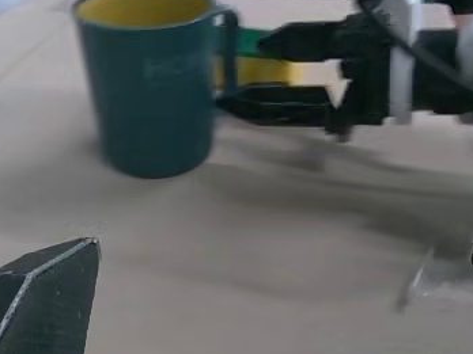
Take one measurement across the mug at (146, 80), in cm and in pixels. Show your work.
True size ≈ 9.4 cm
Opposite edges: (90, 92), (235, 63)
Apparent size = √((235 - 90)² + (92 - 63)²) = 148 px
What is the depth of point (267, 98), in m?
0.339
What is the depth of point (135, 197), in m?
0.320
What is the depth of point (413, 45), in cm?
28.1
